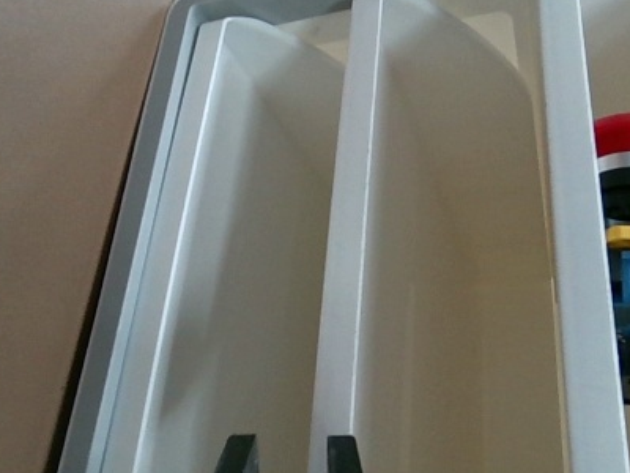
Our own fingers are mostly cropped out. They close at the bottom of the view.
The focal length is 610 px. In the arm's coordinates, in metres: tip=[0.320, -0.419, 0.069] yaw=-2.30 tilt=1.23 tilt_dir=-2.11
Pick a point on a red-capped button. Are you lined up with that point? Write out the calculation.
Red-capped button: pixel (629, 131)
Where the gripper would land if lowered vertically: (295, 471)
Offset right in the picture ≈ 0.036 m
Offset up in the picture ≈ 0.093 m
Picture right, in the arm's axes = (cos(yaw), sin(yaw)) = (cos(-2.30), sin(-2.30)) = (-0.666, -0.746)
Picture up, in the arm's axes = (-sin(yaw), cos(yaw)) = (0.746, -0.666)
Move = offset right × picture right + offset up × picture up = 0.036 × (-0.666, -0.746) + 0.093 × (0.746, -0.666) = (0.045, -0.089) m
Goal = tip + move = (0.320, -0.419) + (0.045, -0.089) = (0.365, -0.508) m
Distance to move = √(0.045² + (-0.089)²) = 0.100 m
Lined up (within 0.02 m)? 0.100 ≥ 0.02, so no
